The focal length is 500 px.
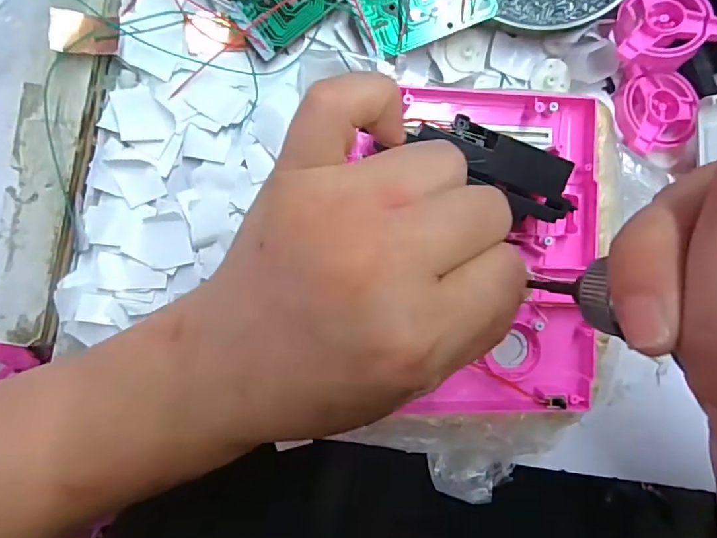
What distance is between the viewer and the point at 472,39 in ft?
0.896

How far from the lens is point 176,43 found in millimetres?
266

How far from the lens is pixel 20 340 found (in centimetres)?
27.5

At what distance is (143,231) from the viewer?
27.9 cm

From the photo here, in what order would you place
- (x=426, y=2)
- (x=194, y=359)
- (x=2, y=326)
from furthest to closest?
1. (x=2, y=326)
2. (x=426, y=2)
3. (x=194, y=359)

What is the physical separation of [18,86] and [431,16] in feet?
0.704

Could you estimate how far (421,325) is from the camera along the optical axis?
13.0 cm

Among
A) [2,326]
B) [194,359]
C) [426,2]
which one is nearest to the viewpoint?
[194,359]

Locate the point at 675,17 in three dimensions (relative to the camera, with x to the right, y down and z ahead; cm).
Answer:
(17.3, -13.7, 25.1)

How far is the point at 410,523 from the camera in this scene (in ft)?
0.988

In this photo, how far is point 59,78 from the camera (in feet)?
0.858

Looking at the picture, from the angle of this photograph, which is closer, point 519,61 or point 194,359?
point 194,359

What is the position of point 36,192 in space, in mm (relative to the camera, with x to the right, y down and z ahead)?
(-164, -41, 270)

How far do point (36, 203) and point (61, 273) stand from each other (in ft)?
0.126

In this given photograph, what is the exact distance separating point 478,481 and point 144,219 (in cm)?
22.5

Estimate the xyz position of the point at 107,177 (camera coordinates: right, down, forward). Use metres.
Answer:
(-0.129, -0.049, 0.270)

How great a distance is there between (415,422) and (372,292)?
153 mm

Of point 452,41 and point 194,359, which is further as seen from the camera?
point 452,41

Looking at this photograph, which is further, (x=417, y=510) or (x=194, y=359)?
(x=417, y=510)

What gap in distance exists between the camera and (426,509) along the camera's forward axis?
0.996 feet

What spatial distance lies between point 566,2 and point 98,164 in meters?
0.270

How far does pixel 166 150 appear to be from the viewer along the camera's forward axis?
0.909 feet

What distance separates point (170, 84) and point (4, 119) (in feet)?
0.272
